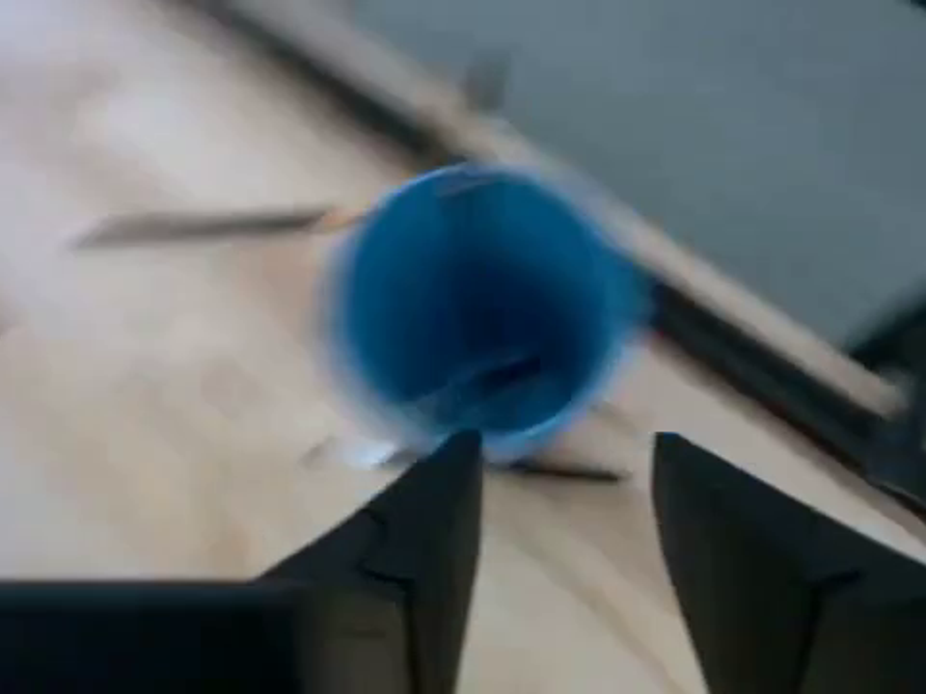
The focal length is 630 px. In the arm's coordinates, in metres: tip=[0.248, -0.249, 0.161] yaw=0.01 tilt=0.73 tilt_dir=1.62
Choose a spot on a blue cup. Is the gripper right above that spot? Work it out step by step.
Blue cup: pixel (490, 297)
Spot straight below the gripper: (547, 537)
Gap right in the image ~ -0.021 m
Gap up in the image ~ 0.083 m
Image right, in the arm's axes = (cos(yaw), sin(yaw)) = (cos(0.01), sin(0.01)) = (1.000, 0.010)
Image up, in the arm's axes = (-sin(yaw), cos(yaw)) = (-0.010, 1.000)
Move = gap right * image right + gap up * image up = -0.021 * (1.000, 0.010) + 0.083 * (-0.010, 1.000) = (-0.022, 0.083) m
Goal = tip + move = (0.248, -0.249) + (-0.022, 0.083) = (0.226, -0.166) m
Distance to move = sqrt((-0.022)**2 + 0.083**2) = 0.086 m
Lined up (within 0.02 m)? 0.086 >= 0.02, so no
